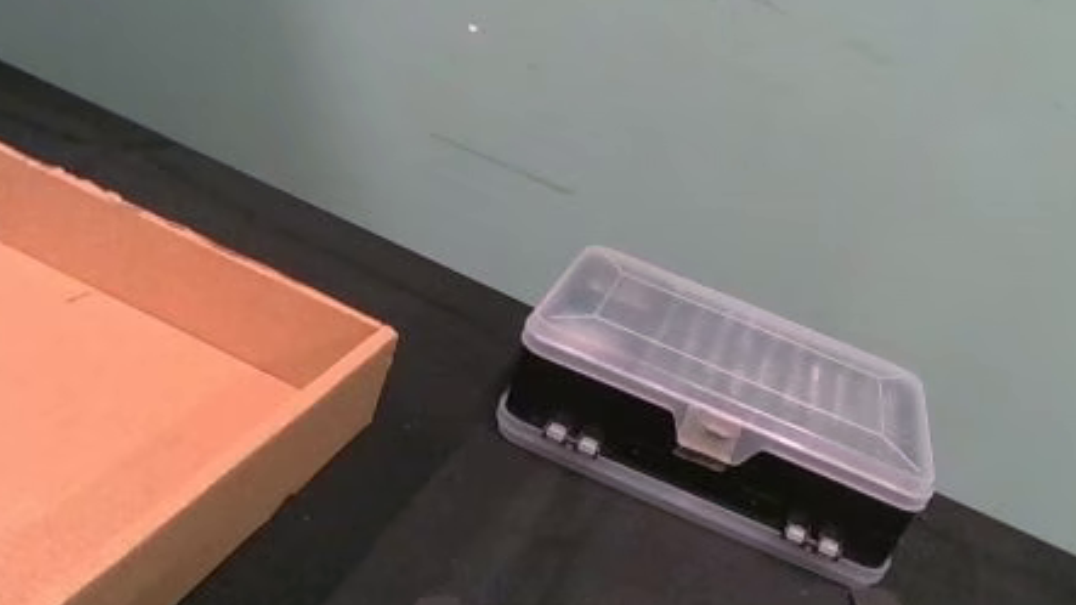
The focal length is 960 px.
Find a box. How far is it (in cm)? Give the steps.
Position in the image: (659, 385)
Edge pixels: (526, 328), (928, 500)
Size in the image = √((928 − 526)² + (500 − 328)²) = 437 px
Real size ≈ 15.1 cm
Distance = focal length × real size / size in the image = 960 × 15.1 / 437 = 33.2 cm
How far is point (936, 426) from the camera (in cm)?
68.5
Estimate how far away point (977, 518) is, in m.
0.414
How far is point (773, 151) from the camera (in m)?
0.656
